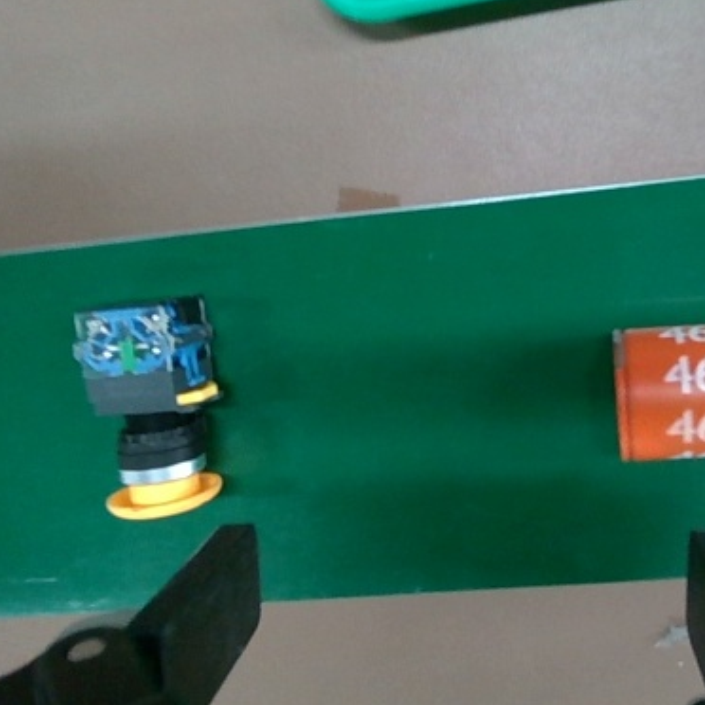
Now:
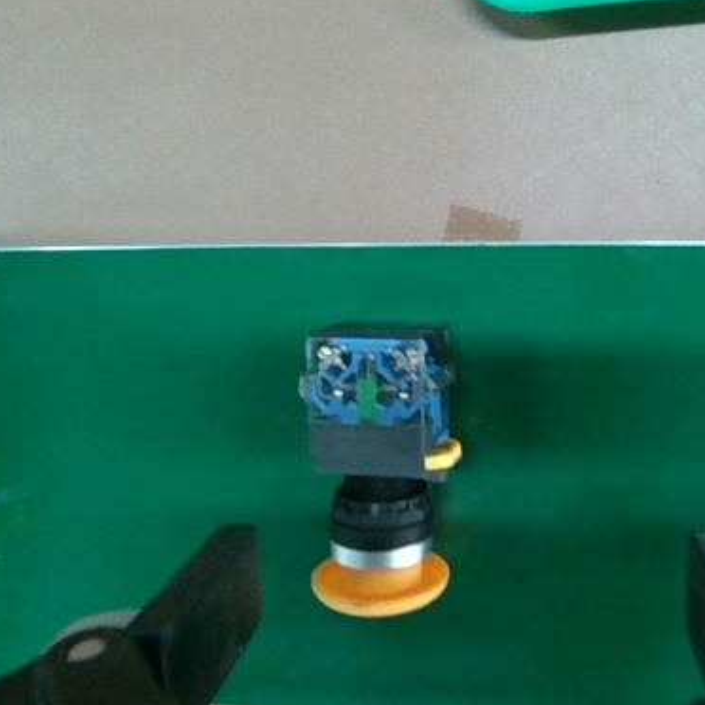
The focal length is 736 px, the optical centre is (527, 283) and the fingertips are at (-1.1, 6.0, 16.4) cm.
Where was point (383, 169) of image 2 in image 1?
[279, 162]
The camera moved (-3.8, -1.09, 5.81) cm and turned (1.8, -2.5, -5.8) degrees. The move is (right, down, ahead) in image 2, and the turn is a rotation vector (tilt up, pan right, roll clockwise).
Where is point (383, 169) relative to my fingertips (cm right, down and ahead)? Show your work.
In image 1: (279, 162)
Lens distortion: small
Without the rotation = (279, 162) rotated by (-1.8, 2.5, 5.8) degrees = (327, 165)
Shift in x = 327 − 383 = -56 px
Pixels from centre = 327 − 527 = -200 px
Depth = (focal length × move right − pixels from centre × move ahead) ÷ shift = (736 × (-3.8) − (-200) × 5.81) ÷ (-56) = (-2796.8 − (-1162)) ÷ (-56) = -1634.8 ÷ (-56) = 29.2 cm
Right of the camera = (x − centre x) × depth ÷ focal length = (383 − 527) × 29.2 ÷ 736 = -5.7 cm
Down from the camera = (y − centre y) × depth ÷ focal length = (169 − 283) × 29.2 ÷ 736 = -4.5 cm
Offset = (right, down, depth) − fingertips = (-5.7, -4.5, 29.2) − (-1.1, 6.0, 16.4) = (-4.6, -10.5, 12.8) cm
Between the fingers? no
